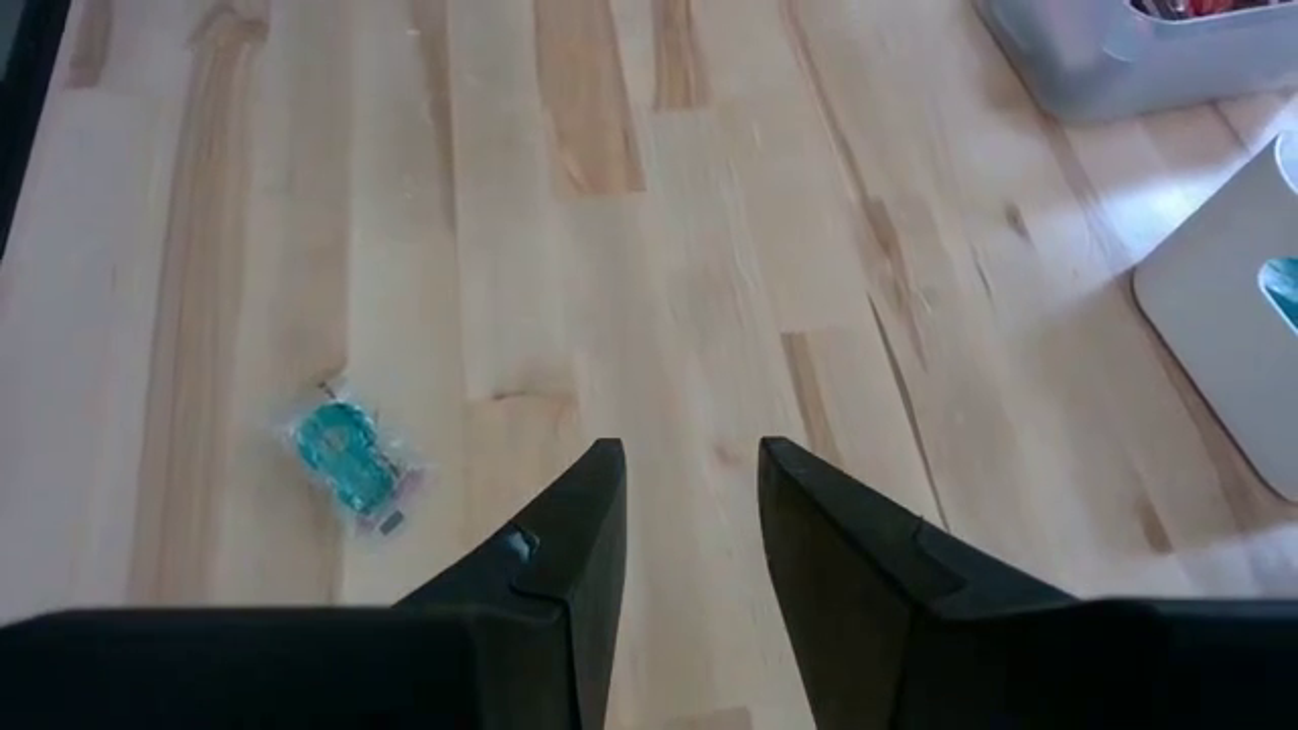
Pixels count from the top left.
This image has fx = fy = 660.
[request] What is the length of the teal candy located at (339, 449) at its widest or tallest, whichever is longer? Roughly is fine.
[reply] Approximately 44 mm
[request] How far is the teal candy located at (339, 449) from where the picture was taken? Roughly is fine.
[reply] Approximately 238 mm
